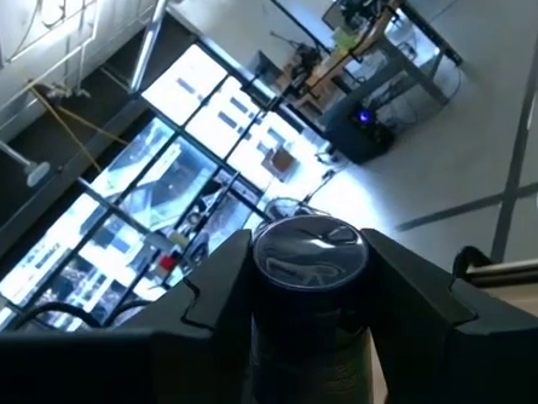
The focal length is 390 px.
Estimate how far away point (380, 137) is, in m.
3.528
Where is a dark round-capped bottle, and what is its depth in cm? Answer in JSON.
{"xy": [311, 362], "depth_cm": 8.8}
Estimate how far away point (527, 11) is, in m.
2.990
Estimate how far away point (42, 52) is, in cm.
366.0
